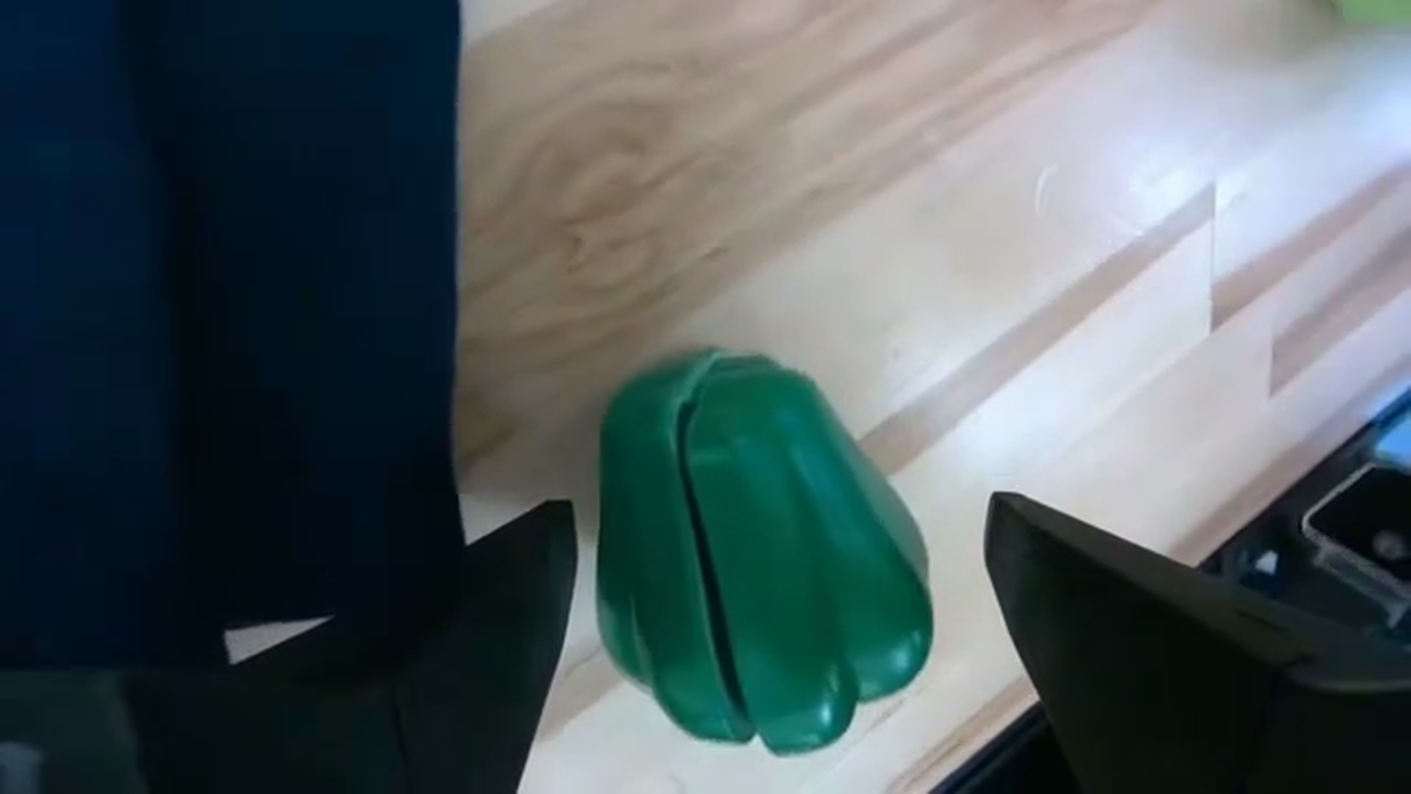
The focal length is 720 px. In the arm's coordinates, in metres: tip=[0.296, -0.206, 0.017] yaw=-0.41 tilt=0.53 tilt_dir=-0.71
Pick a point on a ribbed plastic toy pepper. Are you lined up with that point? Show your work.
Ribbed plastic toy pepper: pixel (755, 559)
Where the gripper would land: (778, 529)
Gap right in the picture ≈ -0.015 m
Gap up in the picture ≈ 0.011 m (measured parallel to the ground, though from here the point appears below the landing spot)
Picture right, in the arm's axes = (cos(yaw), sin(yaw)) = (cos(-0.41), sin(-0.41)) = (0.917, -0.399)
Picture up, in the arm's axes = (-sin(yaw), cos(yaw)) = (0.399, 0.917)
Move = gap right · picture right + gap up · picture up = -0.015 · (0.917, -0.399) + 0.011 · (0.399, 0.917) = (-0.009, 0.016) m
New position = tip + move = (0.296, -0.206) + (-0.009, 0.016) = (0.287, -0.190) m
Distance to move = √((-0.009)² + 0.016²) = 0.018 m
Lined up (within 0.02 m)? 0.018 < 0.02, so yes
